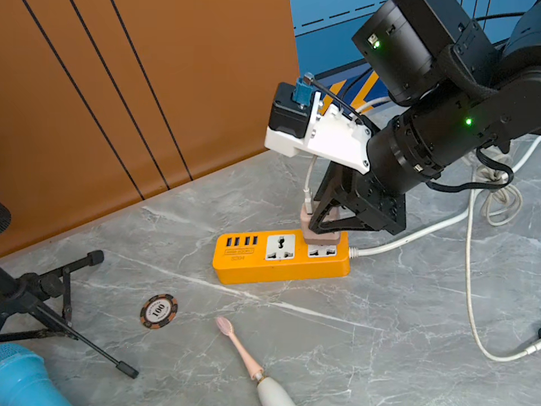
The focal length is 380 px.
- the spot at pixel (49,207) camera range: 58.7 cm
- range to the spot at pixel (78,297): 51.0 cm
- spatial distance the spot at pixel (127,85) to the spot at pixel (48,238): 22.6 cm
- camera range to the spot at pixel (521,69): 21.5 cm
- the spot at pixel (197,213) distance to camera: 56.3 cm
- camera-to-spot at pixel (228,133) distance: 61.5 cm
